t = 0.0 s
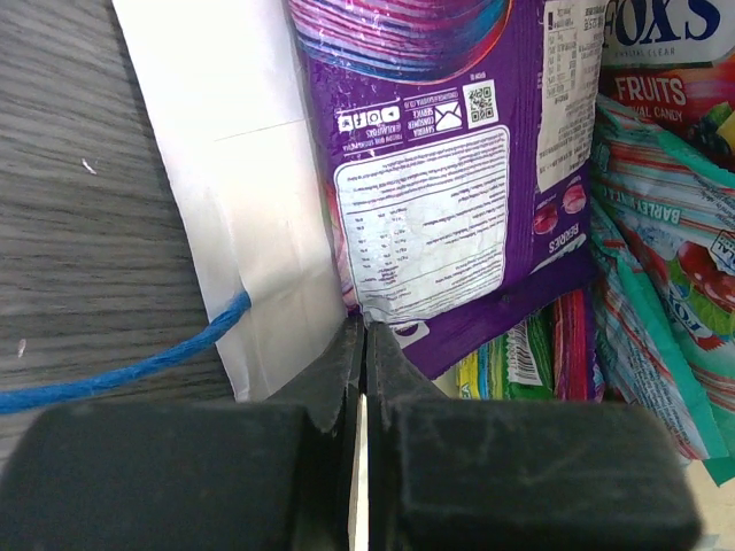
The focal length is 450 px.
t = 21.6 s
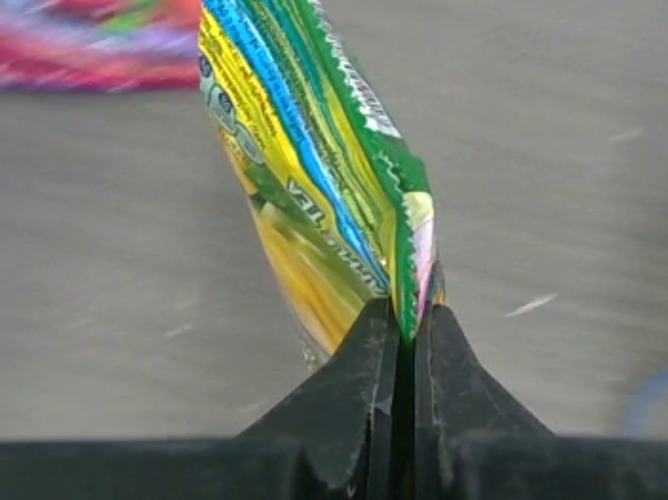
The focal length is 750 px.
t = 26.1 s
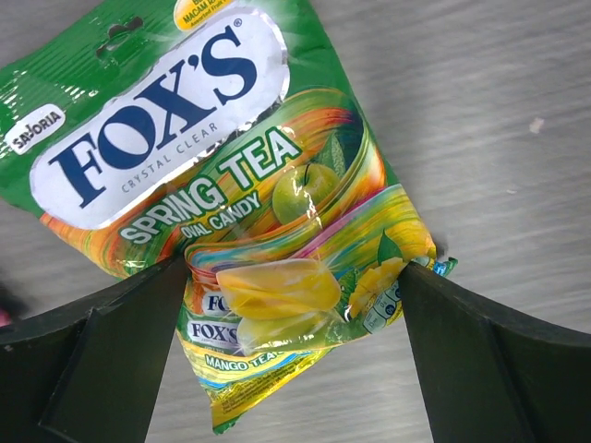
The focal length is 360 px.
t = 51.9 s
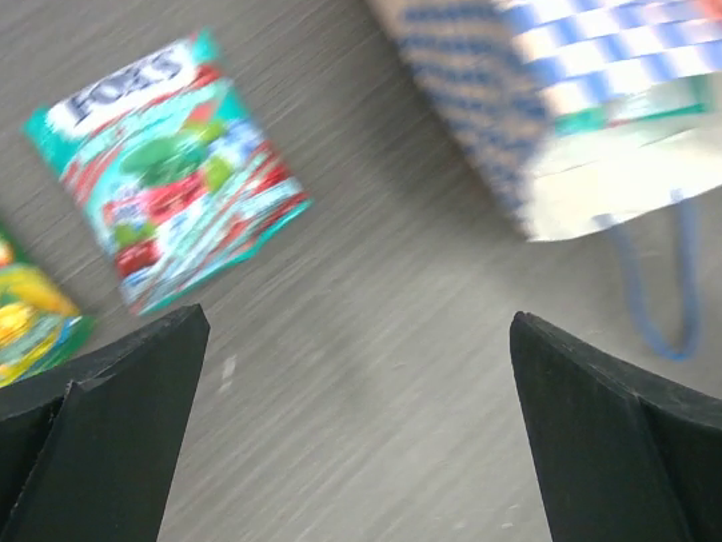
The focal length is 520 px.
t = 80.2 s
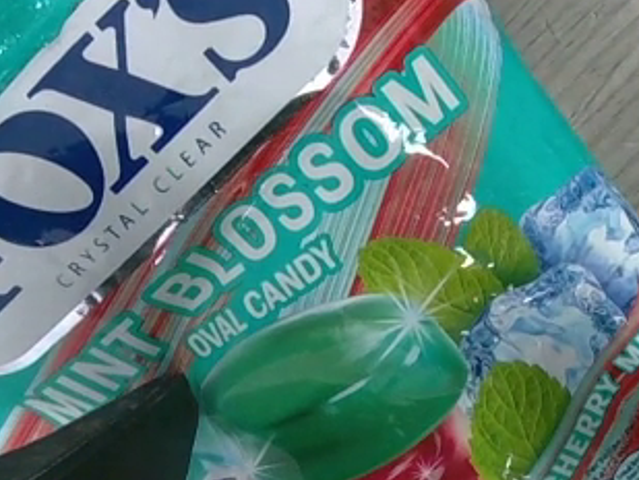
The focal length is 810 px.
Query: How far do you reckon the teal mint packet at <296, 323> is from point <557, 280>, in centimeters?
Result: 4.3 centimetres
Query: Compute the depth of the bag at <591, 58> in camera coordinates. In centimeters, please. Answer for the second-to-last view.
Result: 18.3 centimetres
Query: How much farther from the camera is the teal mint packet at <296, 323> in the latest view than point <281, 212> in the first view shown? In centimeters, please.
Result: 2.2 centimetres
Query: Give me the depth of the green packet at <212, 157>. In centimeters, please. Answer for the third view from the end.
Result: 11.1 centimetres
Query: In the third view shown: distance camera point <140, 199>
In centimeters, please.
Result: 11.5 centimetres
